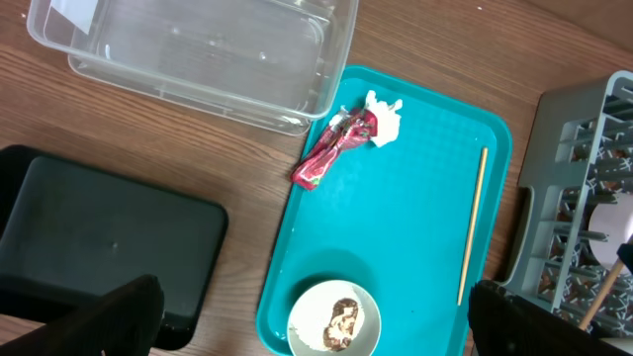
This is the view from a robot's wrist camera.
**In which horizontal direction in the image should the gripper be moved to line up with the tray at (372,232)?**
Right

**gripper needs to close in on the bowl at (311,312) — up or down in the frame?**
Down

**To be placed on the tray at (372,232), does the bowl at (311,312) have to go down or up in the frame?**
Up

